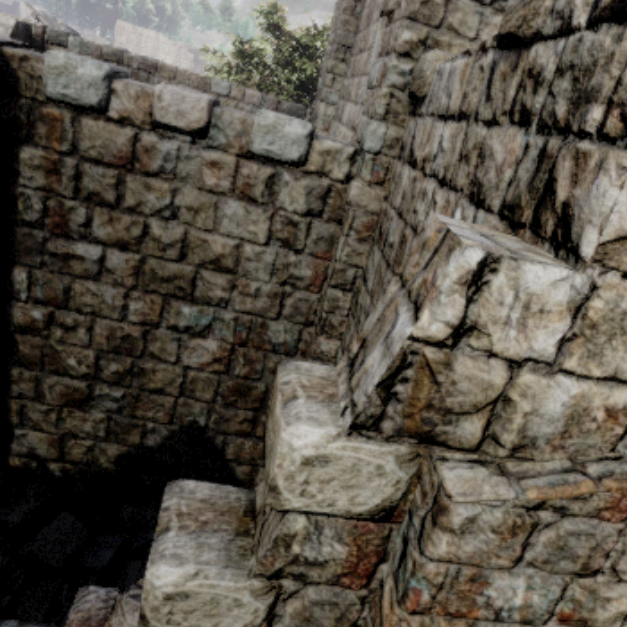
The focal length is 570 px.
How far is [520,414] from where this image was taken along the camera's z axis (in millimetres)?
2543

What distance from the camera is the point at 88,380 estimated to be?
7.85 m

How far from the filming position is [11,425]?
26.4ft

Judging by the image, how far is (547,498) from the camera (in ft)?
7.63

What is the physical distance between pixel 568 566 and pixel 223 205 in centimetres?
571

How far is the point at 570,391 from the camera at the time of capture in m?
2.52

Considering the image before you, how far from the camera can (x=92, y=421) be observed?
8.08 meters

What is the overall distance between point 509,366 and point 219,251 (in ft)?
17.6

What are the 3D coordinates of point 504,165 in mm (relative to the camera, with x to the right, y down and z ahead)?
(1125, -852, 3406)

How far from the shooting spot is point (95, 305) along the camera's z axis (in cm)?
749

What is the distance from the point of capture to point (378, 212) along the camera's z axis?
22.6ft

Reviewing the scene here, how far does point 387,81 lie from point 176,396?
4.83 meters

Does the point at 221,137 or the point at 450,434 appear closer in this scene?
the point at 450,434

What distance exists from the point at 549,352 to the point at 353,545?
4.36 ft

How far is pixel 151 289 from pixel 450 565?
586 cm

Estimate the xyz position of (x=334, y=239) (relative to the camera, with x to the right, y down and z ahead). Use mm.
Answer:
(278, -909, 7340)

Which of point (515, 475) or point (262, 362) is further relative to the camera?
point (262, 362)

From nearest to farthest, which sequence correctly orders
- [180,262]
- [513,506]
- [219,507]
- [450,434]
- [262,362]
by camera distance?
1. [513,506]
2. [450,434]
3. [219,507]
4. [180,262]
5. [262,362]

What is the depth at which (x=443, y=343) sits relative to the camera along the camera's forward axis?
7.84 feet

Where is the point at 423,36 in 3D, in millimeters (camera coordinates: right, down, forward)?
(1174, -2870, 6267)

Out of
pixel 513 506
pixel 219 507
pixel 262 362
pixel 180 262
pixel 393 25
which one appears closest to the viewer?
pixel 513 506

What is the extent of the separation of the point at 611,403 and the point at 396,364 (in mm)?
1051
